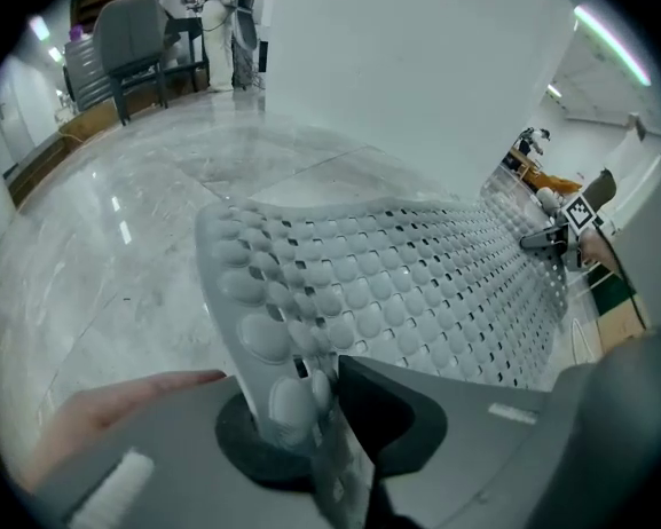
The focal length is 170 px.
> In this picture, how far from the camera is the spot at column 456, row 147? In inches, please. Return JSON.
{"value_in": 12}
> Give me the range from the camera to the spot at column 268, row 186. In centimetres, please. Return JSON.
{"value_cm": 23}
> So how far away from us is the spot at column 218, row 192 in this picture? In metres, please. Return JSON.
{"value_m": 0.20}
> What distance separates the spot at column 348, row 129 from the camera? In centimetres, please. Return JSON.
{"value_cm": 41}
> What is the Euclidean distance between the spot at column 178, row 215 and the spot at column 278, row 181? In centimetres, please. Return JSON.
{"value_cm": 14}
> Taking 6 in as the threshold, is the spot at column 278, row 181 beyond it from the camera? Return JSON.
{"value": true}
